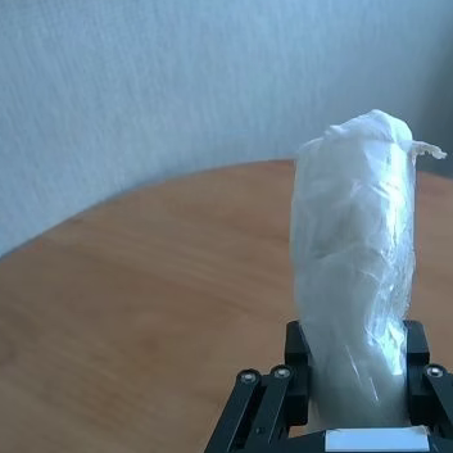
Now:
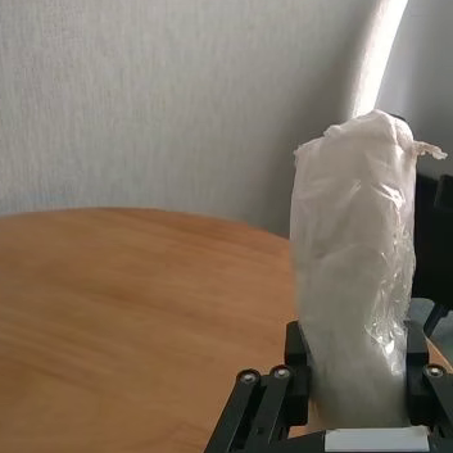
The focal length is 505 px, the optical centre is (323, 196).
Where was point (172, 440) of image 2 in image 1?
hidden
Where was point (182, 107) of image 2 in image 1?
[334, 57]
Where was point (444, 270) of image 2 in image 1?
out of view
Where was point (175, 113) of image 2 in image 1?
[327, 65]
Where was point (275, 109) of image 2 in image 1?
[424, 51]
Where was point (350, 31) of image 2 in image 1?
out of view
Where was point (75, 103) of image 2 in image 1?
[238, 64]
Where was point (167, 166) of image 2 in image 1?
[323, 118]
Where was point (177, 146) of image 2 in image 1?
[332, 98]
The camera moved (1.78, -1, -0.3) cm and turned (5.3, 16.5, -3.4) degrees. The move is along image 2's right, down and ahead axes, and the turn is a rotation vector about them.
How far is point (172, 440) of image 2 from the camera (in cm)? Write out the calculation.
Match in image 1: hidden, so can't triangulate
Depth ≈ 32.8 cm
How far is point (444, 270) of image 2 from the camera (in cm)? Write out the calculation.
Match in image 1: out of view, so can't triangulate
Depth ≈ 103.8 cm
